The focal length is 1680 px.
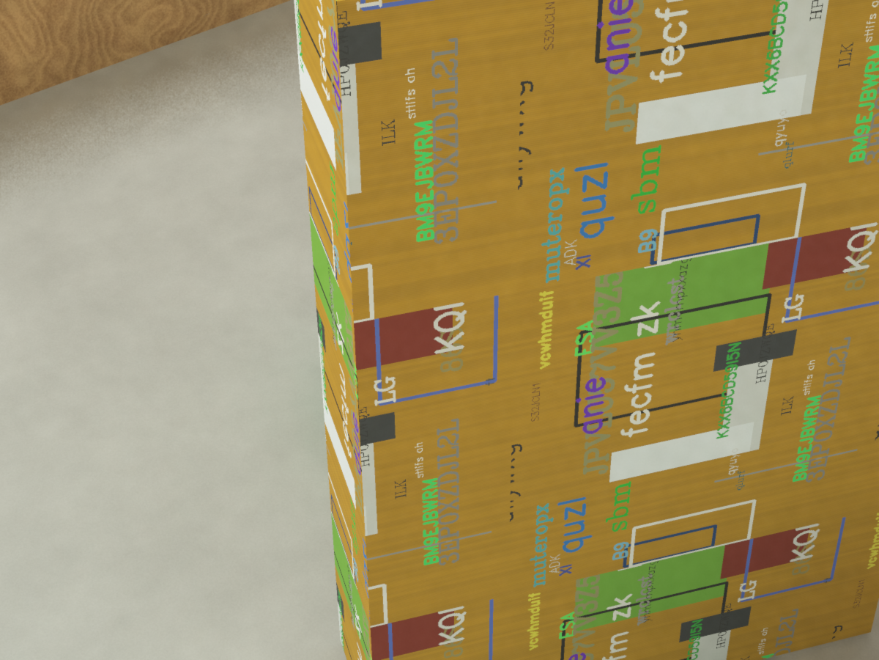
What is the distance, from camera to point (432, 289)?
48.2 centimetres

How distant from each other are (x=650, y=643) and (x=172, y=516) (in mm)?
213

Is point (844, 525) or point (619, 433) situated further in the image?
point (844, 525)

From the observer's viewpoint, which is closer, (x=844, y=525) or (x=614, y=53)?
(x=614, y=53)

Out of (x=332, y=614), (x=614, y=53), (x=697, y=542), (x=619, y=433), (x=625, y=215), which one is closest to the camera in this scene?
(x=614, y=53)

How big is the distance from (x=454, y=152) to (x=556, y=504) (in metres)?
0.150

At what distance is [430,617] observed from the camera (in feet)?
1.879

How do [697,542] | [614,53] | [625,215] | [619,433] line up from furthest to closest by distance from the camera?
[697,542], [619,433], [625,215], [614,53]

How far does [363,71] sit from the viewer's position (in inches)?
16.95

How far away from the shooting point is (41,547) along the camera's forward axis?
0.694 meters

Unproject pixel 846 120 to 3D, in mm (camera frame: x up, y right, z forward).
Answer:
(61, 118, 488)

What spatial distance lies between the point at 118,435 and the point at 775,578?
300 millimetres

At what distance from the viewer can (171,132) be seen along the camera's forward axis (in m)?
0.934

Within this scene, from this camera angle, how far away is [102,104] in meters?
0.957

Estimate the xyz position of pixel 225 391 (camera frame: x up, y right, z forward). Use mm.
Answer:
(-28, -98, 767)

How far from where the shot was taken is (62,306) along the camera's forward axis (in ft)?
2.677

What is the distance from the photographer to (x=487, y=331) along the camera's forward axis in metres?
0.499

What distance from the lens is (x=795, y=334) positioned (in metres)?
0.538

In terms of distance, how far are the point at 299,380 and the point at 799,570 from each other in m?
0.259

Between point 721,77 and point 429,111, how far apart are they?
0.084 metres

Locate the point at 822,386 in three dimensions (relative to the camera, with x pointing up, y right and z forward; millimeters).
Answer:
(-19, 127, 557)

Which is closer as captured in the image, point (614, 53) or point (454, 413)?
point (614, 53)

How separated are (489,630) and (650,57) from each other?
8.89 inches
